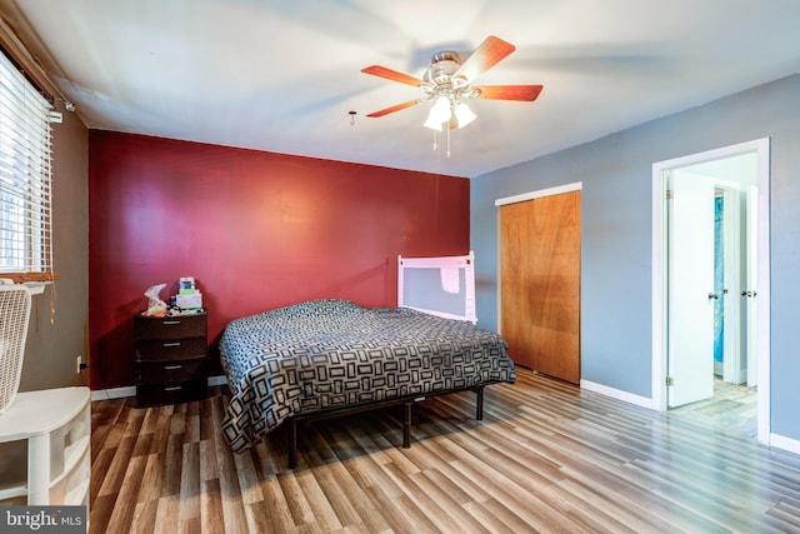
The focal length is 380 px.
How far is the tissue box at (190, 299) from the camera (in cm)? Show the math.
Edge pixels: (175, 299), (202, 299)
Physical size ≈ 23.8 cm
Size in pixels = 202 - 175 = 27 px
Distance from the camera = focal length · physical size / size in pixels = 380 · 23.8 / 27 = 335.0 cm
